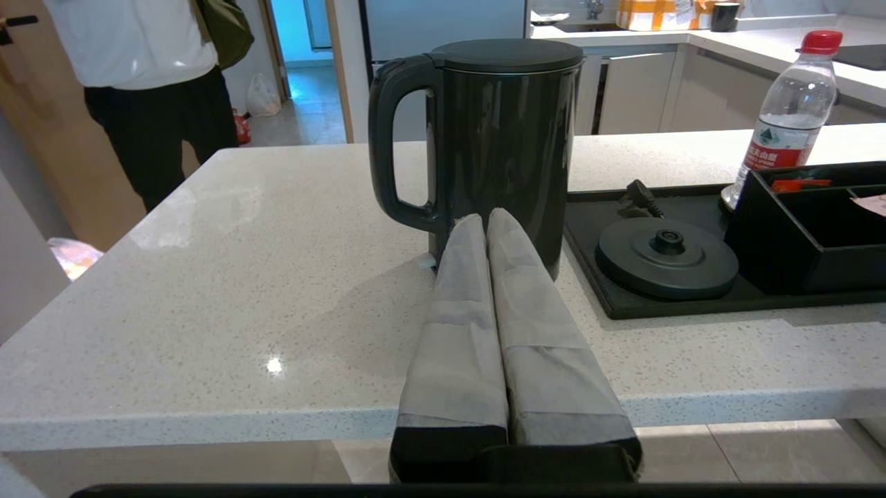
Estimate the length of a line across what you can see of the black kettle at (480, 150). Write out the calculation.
Physical size ≈ 17.5 cm
Opposite edges: (367, 138), (570, 161)
Size in the image = √((570 - 367)² + (161 - 138)²) = 204 px
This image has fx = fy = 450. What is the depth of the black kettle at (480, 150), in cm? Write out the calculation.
Distance from the camera = focal length × physical size / size in the image = 450 × 17.5 / 204 = 38.6 cm
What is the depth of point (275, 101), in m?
4.67
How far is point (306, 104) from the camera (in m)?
4.79
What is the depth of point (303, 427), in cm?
36.7
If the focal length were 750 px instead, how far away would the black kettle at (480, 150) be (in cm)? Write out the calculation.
Distance from the camera = focal length × physical size / size in the image = 750 × 17.5 / 204 = 64.3 cm
